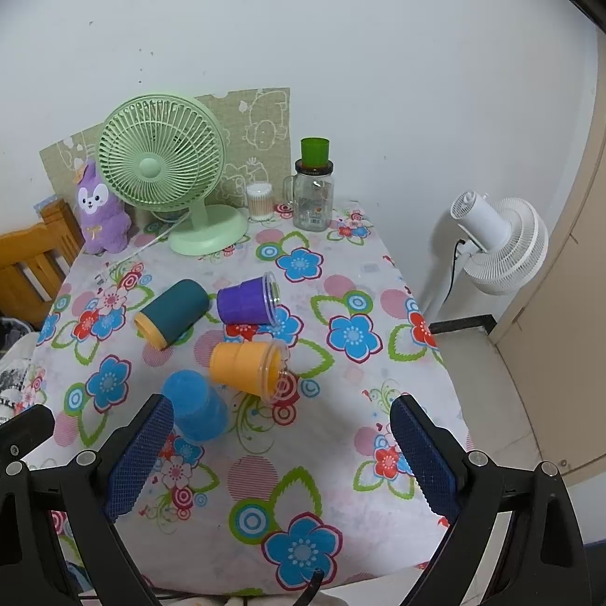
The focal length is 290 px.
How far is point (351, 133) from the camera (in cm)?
53.5
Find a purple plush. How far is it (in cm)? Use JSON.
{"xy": [103, 219], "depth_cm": 51.1}
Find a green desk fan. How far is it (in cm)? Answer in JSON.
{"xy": [160, 148], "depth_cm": 33.0}
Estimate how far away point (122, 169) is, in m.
0.353
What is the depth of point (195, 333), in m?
0.423
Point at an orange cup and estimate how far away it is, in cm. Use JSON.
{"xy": [251, 367], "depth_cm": 31.4}
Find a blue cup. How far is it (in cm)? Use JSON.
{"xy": [202, 413], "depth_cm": 27.4}
